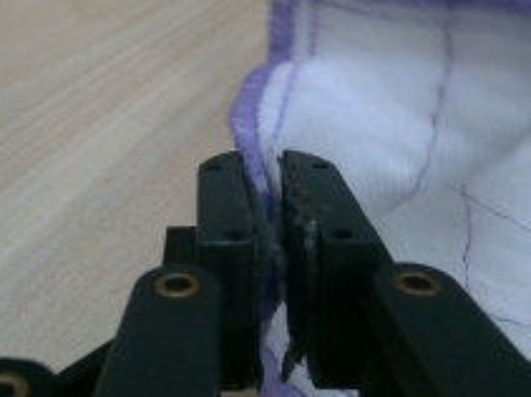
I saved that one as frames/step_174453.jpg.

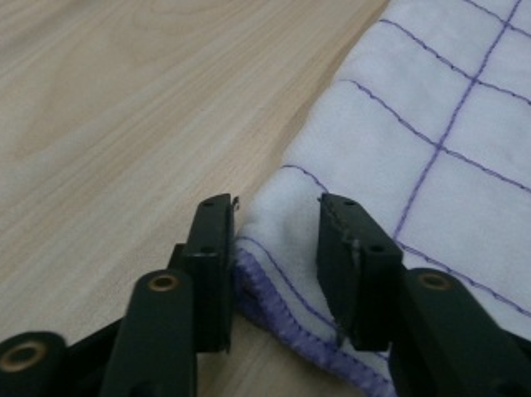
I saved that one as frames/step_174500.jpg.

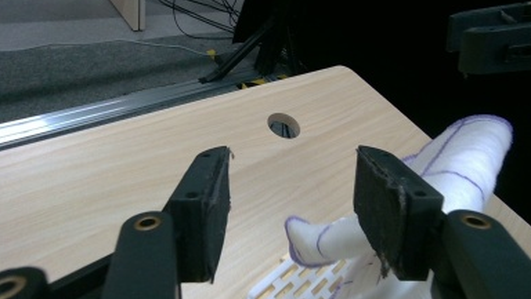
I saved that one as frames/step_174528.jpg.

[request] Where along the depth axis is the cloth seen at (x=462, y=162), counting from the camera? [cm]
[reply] 14.5
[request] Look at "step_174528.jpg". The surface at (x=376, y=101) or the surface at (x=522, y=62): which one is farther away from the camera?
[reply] surface at (x=376, y=101)
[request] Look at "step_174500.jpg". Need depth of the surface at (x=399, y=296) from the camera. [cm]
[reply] 6.9
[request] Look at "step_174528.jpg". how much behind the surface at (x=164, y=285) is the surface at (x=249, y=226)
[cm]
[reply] 25.8
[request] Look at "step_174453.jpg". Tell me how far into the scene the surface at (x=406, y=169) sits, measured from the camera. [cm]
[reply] 16.7
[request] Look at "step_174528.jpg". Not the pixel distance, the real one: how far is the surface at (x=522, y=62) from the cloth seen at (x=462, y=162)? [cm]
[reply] 6.9
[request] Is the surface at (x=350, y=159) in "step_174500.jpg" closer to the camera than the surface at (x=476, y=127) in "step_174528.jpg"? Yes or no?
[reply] yes
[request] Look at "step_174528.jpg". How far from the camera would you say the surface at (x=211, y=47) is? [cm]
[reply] 160.5
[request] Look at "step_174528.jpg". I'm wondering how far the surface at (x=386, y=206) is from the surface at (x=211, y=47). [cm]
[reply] 165.6
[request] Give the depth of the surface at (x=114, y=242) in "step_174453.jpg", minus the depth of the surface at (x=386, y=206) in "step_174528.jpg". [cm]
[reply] 5.5
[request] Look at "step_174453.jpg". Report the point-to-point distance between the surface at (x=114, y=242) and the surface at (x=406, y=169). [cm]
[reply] 8.8
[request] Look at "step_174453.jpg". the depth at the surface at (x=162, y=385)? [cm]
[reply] 5.4
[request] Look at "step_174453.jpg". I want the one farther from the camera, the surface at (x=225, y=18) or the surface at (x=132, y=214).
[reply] surface at (x=225, y=18)
